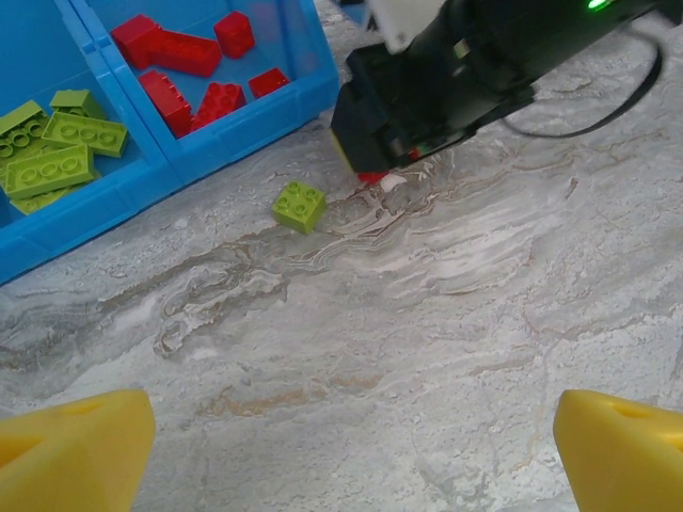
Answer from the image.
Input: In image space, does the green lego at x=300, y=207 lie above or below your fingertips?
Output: above
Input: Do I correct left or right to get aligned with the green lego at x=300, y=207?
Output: left
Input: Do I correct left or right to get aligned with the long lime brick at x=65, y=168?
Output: left
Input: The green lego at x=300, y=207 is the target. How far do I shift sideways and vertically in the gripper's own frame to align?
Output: left by 4.0 cm, down by 3.4 cm
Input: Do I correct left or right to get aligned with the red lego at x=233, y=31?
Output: left
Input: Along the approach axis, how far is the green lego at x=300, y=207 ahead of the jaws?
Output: 24.1 cm
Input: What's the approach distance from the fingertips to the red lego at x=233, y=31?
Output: 40.0 cm
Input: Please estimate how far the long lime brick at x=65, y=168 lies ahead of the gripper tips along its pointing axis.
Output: 26.3 cm
